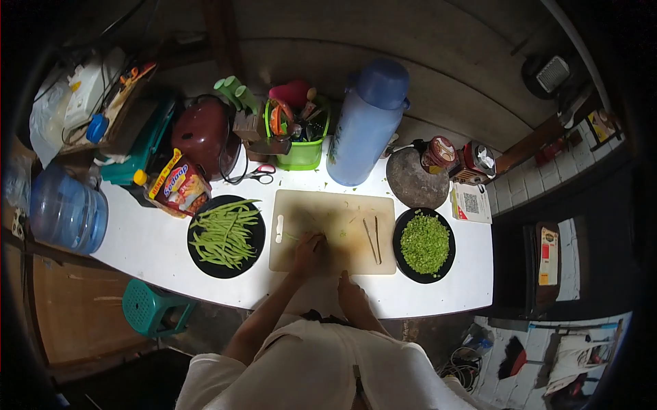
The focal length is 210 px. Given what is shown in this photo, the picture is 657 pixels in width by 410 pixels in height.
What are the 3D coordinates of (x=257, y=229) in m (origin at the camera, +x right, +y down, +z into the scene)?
(-0.177, 0.030, 0.527)

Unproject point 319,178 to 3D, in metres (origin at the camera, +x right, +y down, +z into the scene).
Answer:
(-0.016, -0.117, 0.616)

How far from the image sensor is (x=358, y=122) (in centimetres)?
38.5

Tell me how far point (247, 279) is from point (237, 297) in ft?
0.19

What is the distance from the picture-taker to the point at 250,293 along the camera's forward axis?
1.642 feet

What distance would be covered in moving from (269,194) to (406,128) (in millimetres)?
460

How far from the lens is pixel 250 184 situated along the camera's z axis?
0.59m

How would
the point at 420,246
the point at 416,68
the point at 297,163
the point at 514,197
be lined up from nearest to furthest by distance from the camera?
the point at 416,68
the point at 420,246
the point at 297,163
the point at 514,197

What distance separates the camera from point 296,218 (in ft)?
1.86

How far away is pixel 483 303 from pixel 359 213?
589 mm

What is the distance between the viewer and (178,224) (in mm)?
496

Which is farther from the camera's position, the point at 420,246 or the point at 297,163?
the point at 297,163

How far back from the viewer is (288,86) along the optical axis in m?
0.43

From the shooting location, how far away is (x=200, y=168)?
1.568 ft

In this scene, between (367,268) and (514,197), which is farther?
(514,197)

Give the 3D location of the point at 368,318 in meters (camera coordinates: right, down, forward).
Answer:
(0.091, 0.216, 0.408)

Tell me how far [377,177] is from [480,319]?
1612 millimetres

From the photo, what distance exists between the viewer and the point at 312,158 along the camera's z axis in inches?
23.01

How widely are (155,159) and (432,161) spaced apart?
0.76m

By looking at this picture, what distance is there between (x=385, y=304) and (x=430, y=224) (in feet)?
0.87

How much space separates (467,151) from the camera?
0.57 m

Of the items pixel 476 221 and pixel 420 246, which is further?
pixel 476 221

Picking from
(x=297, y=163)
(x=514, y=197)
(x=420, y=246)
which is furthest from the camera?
(x=514, y=197)
